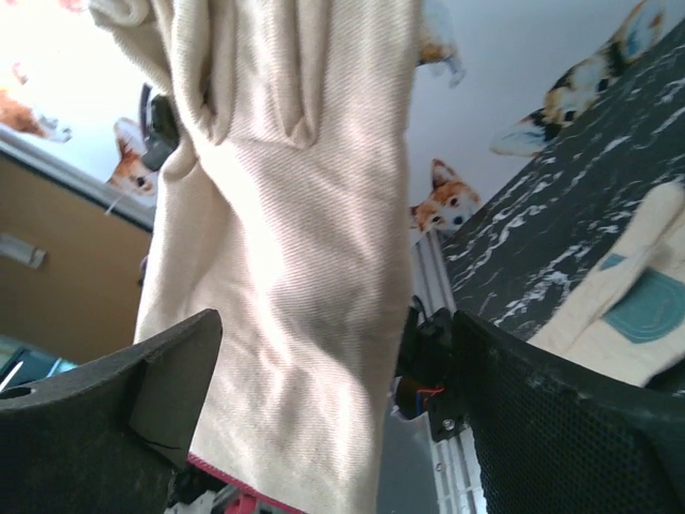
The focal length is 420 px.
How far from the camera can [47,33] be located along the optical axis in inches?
24.25

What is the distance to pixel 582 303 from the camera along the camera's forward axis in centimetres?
44.0

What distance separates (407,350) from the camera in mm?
512

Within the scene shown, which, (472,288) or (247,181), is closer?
(247,181)

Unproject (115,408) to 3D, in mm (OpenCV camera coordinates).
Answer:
(-43, 28, 79)

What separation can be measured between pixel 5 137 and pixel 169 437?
850 millimetres

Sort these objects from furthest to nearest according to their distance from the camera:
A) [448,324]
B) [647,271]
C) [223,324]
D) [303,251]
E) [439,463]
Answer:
[448,324] → [439,463] → [647,271] → [223,324] → [303,251]

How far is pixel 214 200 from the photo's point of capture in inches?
6.63

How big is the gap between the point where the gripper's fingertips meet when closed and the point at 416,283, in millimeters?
639

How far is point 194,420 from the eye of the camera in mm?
121

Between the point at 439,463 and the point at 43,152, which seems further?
the point at 43,152

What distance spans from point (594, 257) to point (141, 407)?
512 millimetres

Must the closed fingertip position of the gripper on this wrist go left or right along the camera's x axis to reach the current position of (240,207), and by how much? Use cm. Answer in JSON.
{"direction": "left", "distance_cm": 3.2}

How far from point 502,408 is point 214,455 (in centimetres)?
13.1

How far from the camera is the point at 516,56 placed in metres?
0.639

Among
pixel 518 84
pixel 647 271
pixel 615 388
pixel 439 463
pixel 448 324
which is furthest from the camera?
pixel 518 84

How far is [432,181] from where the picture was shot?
0.767 m

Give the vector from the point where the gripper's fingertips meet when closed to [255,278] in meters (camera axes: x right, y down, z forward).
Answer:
(-0.030, -0.013, 0.006)

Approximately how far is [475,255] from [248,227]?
582 mm

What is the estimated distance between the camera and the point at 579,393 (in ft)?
0.243

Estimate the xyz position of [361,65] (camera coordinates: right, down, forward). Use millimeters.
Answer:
(4, -49, 104)

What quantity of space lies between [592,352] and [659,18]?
534 mm

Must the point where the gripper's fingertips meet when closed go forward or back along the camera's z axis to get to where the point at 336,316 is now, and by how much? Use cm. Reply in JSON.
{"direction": "back", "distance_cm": 2.3}

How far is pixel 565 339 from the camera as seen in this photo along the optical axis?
1.440ft

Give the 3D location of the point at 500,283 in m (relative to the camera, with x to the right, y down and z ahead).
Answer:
(0.220, 0.030, 0.588)

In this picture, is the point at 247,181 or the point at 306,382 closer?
the point at 247,181
